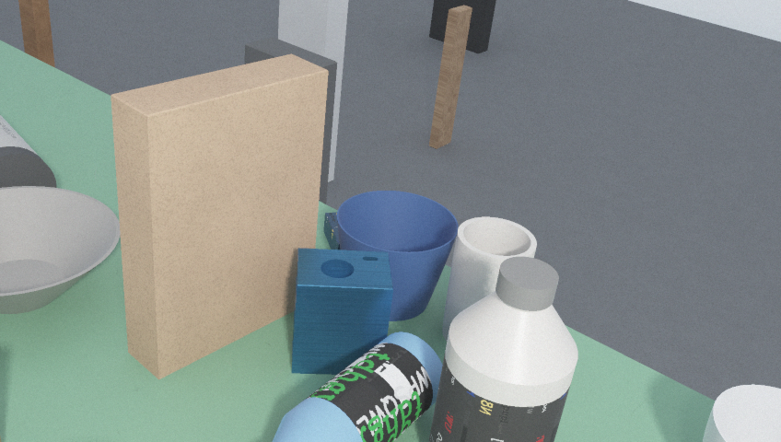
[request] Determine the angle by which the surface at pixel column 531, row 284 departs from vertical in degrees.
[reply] about 89 deg
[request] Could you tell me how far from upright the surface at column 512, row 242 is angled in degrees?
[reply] about 0 deg
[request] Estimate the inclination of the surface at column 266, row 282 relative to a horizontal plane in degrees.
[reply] about 90 deg
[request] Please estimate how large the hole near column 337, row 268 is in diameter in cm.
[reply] about 2cm
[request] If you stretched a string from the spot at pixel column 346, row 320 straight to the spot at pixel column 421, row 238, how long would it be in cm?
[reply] about 14cm
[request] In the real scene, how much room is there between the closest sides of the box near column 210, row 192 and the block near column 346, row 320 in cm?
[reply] about 2cm
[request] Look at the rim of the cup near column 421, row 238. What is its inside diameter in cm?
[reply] about 9cm
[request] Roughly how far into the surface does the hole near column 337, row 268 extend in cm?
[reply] about 1cm
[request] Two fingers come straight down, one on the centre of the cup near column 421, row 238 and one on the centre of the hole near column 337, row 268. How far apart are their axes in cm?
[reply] about 9cm
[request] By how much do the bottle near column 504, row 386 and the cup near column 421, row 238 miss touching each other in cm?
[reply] about 10cm
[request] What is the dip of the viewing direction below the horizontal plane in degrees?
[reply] about 30 deg
